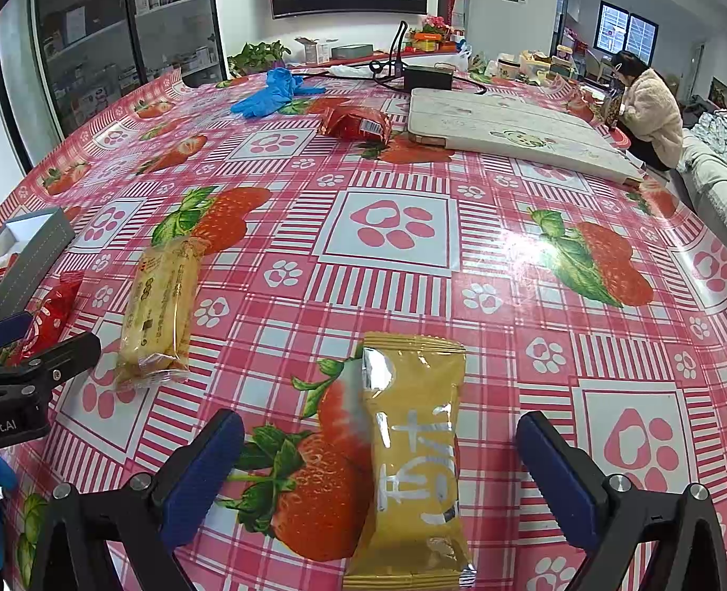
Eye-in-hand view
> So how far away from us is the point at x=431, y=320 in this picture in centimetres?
about 13.8 cm
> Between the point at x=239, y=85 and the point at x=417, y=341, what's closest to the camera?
the point at x=417, y=341
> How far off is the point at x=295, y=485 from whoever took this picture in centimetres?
about 9.6 cm
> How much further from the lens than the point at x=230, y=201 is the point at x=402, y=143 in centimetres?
about 4.8 cm
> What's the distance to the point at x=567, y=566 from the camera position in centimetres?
about 6.6 cm
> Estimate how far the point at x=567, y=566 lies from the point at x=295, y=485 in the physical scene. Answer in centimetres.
about 10.3 cm
